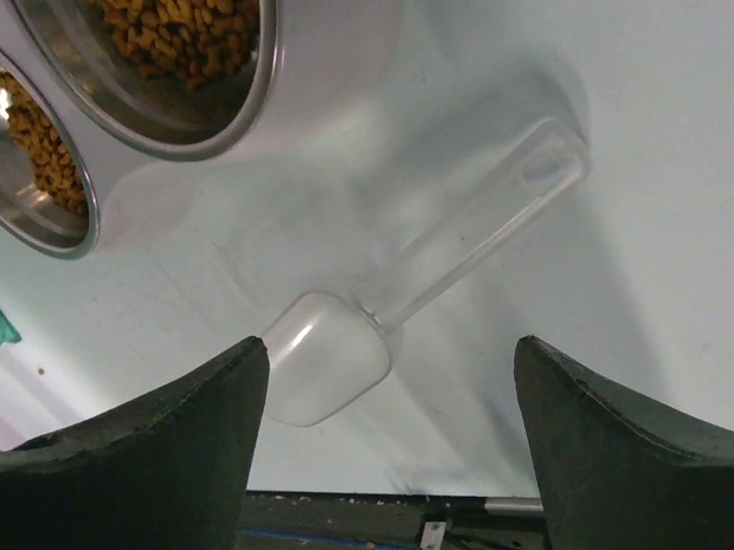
What is the current distance between the fingertips and the scoop?

17.3 cm

Still short of the kibble @ <182, 38> after the jaws advance 9.9 cm straight ahead? Write 1 for yes and 0 for no.

1

Gripper needs to go left or right to reach the kibble @ <182, 38>?

left

